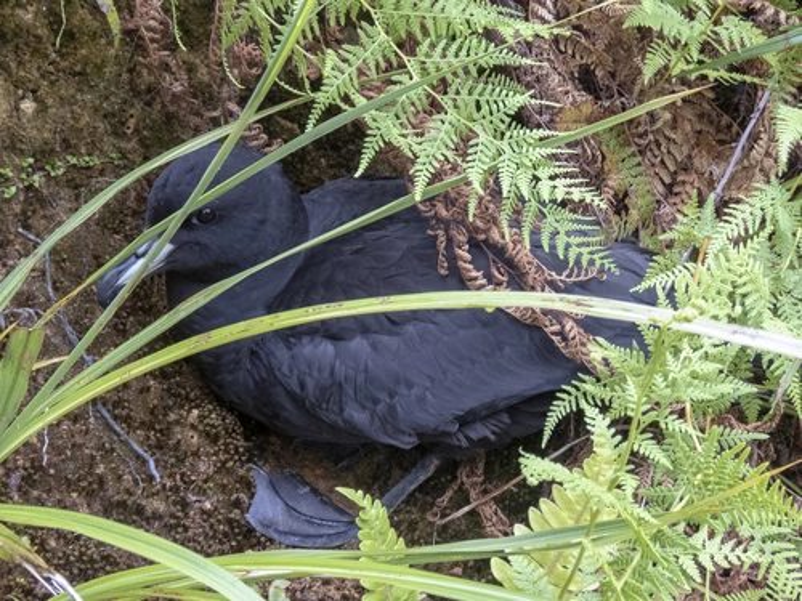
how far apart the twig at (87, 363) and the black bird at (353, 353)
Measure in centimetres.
roughly 13.5 cm
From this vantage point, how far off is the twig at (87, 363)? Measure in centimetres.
roughly 62.3 cm
